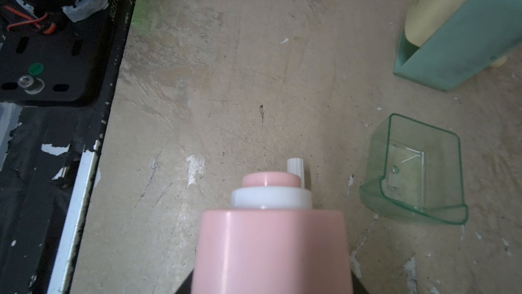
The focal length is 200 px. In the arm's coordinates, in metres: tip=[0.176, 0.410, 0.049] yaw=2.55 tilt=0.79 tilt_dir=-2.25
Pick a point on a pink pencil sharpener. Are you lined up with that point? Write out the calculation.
Pink pencil sharpener: at (271, 252)
Where the gripper would land, going straight down: (269, 266)
Offset right in the picture ≈ -0.004 m
Offset up in the picture ≈ 0.011 m
Picture right, in the arm's axes = (cos(yaw), sin(yaw)) = (cos(2.55), sin(2.55)) = (-0.830, 0.558)
Picture up, in the arm's axes = (-sin(yaw), cos(yaw)) = (-0.558, -0.830)
Move = offset right × picture right + offset up × picture up = -0.004 × (-0.830, 0.558) + 0.011 × (-0.558, -0.830) = (-0.003, -0.011) m
Goal = tip + move = (0.176, 0.410) + (-0.003, -0.011) = (0.173, 0.399) m
Distance to move = √((-0.003)² + (-0.011)²) = 0.011 m
Lined up (within 0.02 m)? 0.011 < 0.02, so yes
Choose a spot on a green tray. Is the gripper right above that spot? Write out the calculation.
Green tray: at (419, 173)
Where the gripper would land, going straight down: (269, 266)
Offset right in the picture ≈ 0.124 m
Offset up in the picture ≈ 0.056 m
Picture right, in the arm's axes = (cos(yaw), sin(yaw)) = (cos(2.55), sin(2.55)) = (-0.830, 0.558)
Picture up, in the arm's axes = (-sin(yaw), cos(yaw)) = (-0.558, -0.830)
Move = offset right × picture right + offset up × picture up = 0.124 × (-0.830, 0.558) + 0.056 × (-0.558, -0.830) = (-0.134, 0.023) m
Goal = tip + move = (0.176, 0.410) + (-0.134, 0.023) = (0.042, 0.433) m
Distance to move = √((-0.134)² + 0.023²) = 0.136 m
Lined up (within 0.02 m)? 0.136 ≥ 0.02, so no
